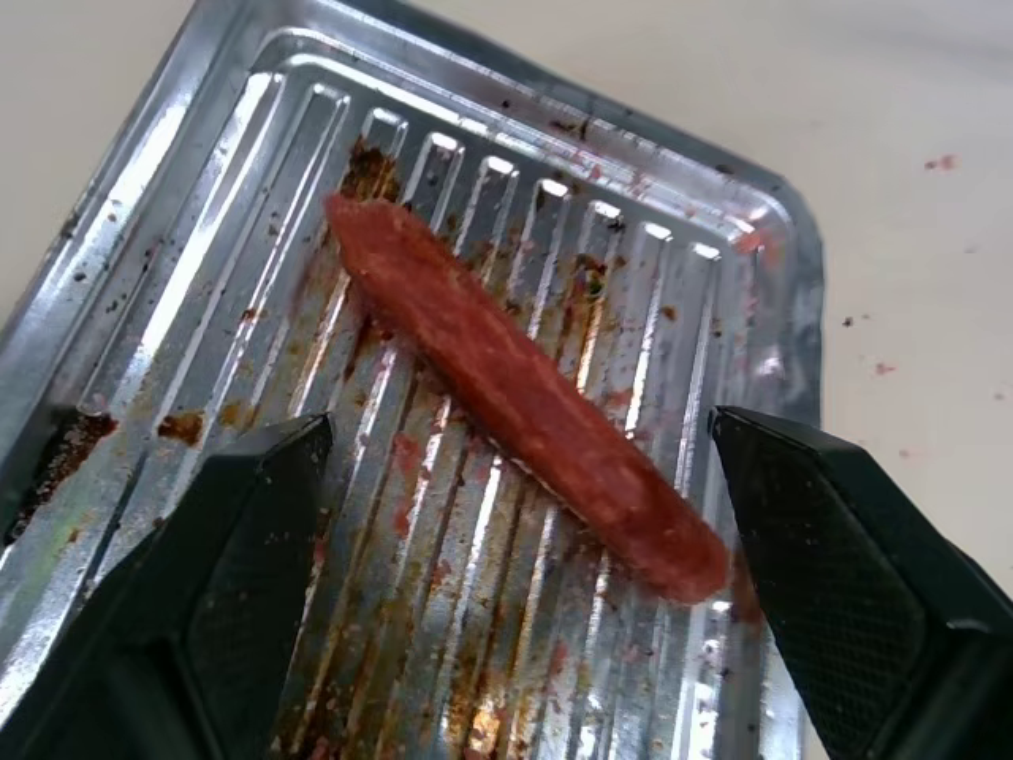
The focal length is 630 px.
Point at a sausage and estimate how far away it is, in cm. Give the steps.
Pixel: (417, 288)
Opposite edges: (331, 199), (708, 594)
Span in the image = √((708 - 331)² + (594 - 199)²) = 546 px
True span ≈ 10.2 cm
Distance from the camera = focal length · true span / span in the image = 630 · 10.2 / 546 = 11.8 cm
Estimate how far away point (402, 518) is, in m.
0.111
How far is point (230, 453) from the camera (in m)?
0.076
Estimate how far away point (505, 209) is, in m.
0.140
